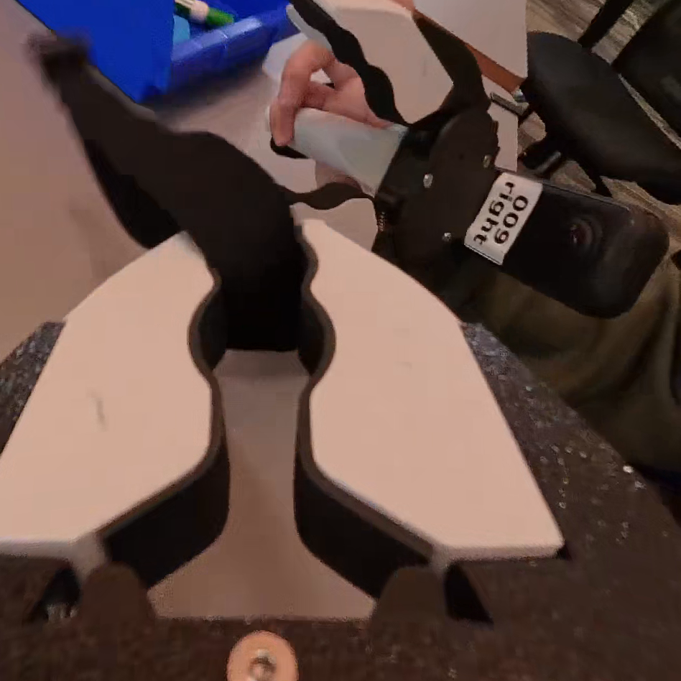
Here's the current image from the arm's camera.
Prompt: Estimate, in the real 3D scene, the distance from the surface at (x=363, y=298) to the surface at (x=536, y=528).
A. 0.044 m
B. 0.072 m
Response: A

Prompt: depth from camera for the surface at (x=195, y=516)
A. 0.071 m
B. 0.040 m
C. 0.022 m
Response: A

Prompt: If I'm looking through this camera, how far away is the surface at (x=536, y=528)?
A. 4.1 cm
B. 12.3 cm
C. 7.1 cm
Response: C

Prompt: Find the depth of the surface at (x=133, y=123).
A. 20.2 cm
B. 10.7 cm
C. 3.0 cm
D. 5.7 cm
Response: B

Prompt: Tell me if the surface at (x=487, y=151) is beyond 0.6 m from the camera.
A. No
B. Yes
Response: A

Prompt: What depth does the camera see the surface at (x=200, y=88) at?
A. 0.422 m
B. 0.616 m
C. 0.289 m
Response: A

